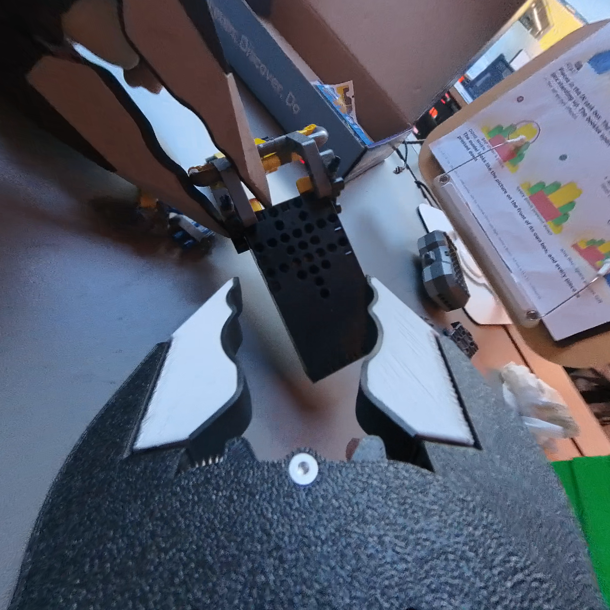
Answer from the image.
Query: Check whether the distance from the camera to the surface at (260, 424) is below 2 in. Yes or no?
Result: No
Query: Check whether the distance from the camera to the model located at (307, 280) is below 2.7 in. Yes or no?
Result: No
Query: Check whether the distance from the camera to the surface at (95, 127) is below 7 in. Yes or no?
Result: Yes
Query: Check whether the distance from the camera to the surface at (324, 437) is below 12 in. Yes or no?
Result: Yes
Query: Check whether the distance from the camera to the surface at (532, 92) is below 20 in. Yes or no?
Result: Yes
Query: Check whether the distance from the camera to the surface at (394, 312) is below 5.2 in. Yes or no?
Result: Yes
